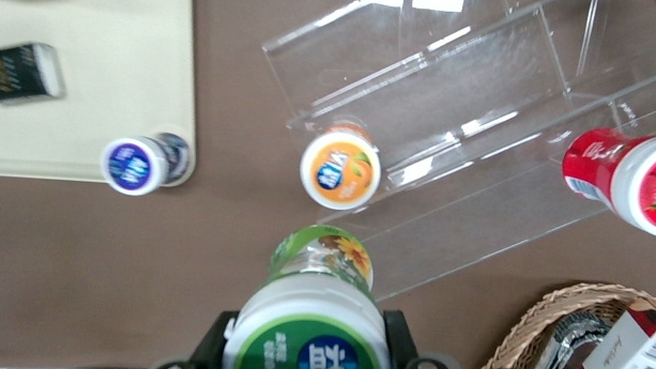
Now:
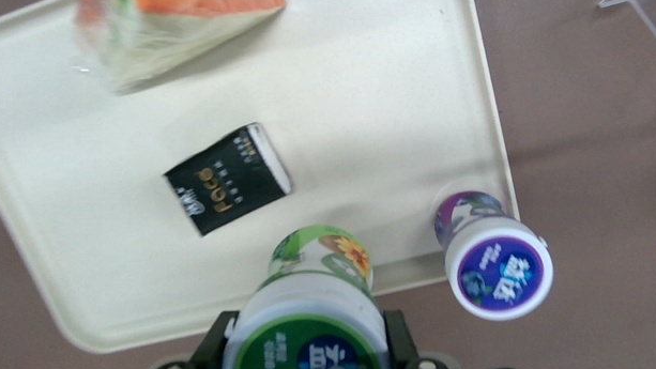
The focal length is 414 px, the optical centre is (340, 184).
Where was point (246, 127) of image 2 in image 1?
[35, 44]
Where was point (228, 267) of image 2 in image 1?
[8, 136]
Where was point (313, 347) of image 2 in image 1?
moved
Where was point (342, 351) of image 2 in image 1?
moved
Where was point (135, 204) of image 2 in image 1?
out of view
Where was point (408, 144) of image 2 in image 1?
[142, 92]
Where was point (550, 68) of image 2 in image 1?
[233, 75]
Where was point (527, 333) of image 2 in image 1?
[192, 240]
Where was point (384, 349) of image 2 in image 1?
moved
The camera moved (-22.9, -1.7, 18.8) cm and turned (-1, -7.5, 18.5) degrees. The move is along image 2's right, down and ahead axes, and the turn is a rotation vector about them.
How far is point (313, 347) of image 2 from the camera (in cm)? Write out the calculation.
In image 1: it moved, so can't triangulate
Estimated depth: about 12.8 cm
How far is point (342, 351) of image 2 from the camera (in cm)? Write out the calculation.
In image 1: it moved, so can't triangulate
Estimated depth: about 12.8 cm
